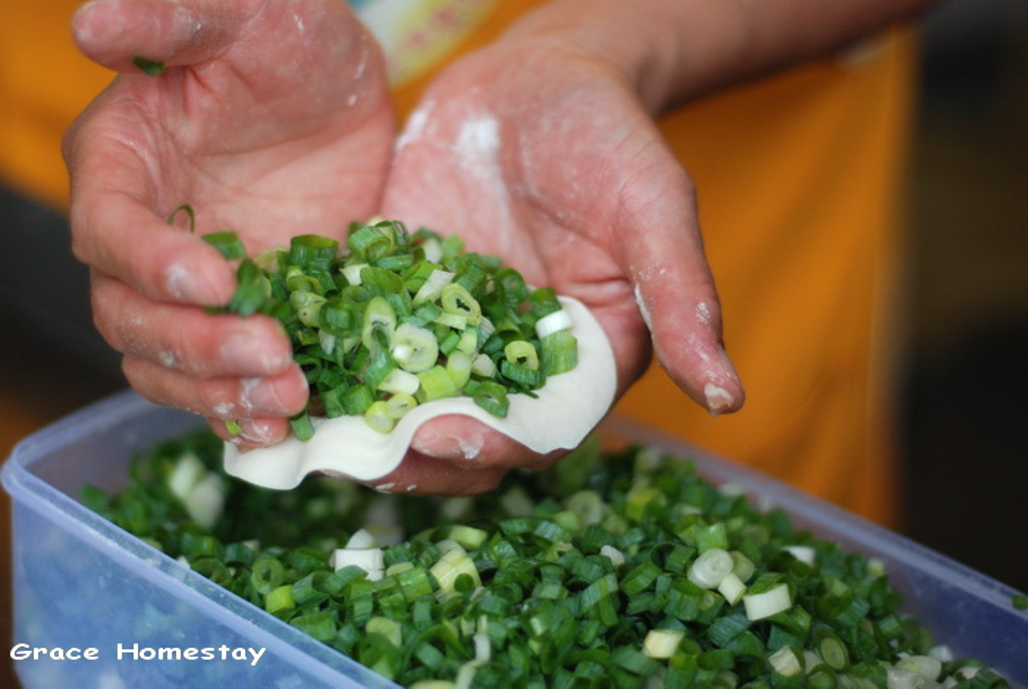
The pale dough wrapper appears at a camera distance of 39.6 cm.
